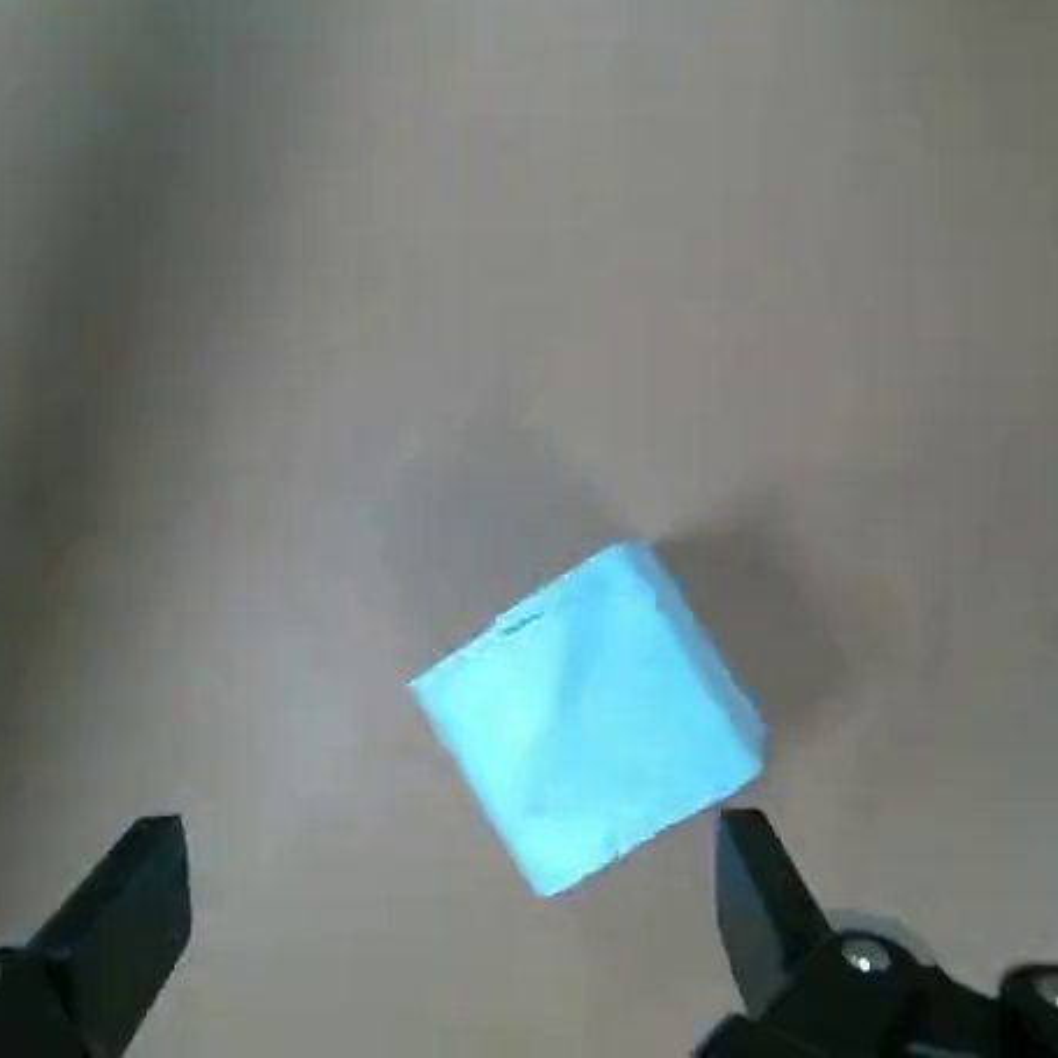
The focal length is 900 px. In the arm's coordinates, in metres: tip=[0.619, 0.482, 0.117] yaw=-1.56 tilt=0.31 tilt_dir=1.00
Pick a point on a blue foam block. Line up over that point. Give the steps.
Blue foam block: pixel (594, 715)
Going straight down, the gripper lands at: (534, 751)
Gap right in the image: about 0.013 m
Gap up in the image: about 0.009 m
Image right, in the arm's axes = (cos(yaw), sin(yaw)) = (cos(-1.56), sin(-1.56)) = (0.011, -1.000)
Image up, in the arm's axes = (-sin(yaw), cos(yaw)) = (1.000, 0.011)
Move = gap right * image right + gap up * image up = 0.013 * (0.011, -1.000) + 0.009 * (1.000, 0.011) = (0.009, -0.013) m
Target = tip + move = (0.619, 0.482) + (0.009, -0.013) = (0.628, 0.469) m
Distance to move = sqrt(0.009^2 + (-0.013)^2) = 0.016 m
Lined up before the move (within 0.02 m)? 0.016 < 0.02, so yes
